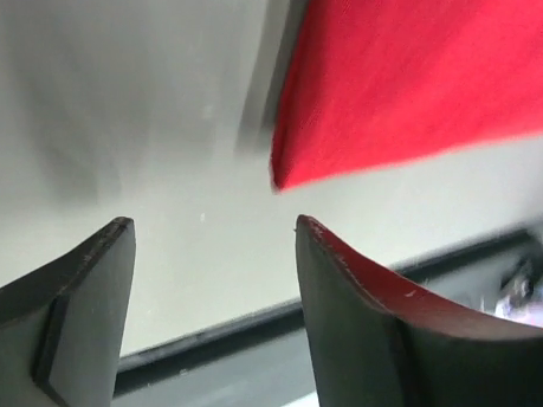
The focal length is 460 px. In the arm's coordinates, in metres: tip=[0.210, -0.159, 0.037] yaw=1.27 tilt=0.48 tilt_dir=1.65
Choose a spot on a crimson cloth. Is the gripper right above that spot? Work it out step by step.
Crimson cloth: at (439, 43)
Spot straight below the gripper: (178, 172)
Offset right in the image ≈ 0.091 m
Offset up in the image ≈ 0.040 m
Image right, in the arm's axes = (cos(yaw), sin(yaw)) = (cos(1.27), sin(1.27)) = (0.296, 0.955)
Image up, in the arm's axes = (-sin(yaw), cos(yaw)) = (-0.955, 0.296)
Move = offset right · image right + offset up · image up = 0.091 · (0.296, 0.955) + 0.040 · (-0.955, 0.296) = (-0.011, 0.099) m
New position = tip + move = (0.210, -0.159) + (-0.011, 0.099) = (0.199, -0.060) m
Length of the move = √((-0.011)² + 0.099²) = 0.100 m
Lined up (within 0.02 m)? 0.100 ≥ 0.02, so no
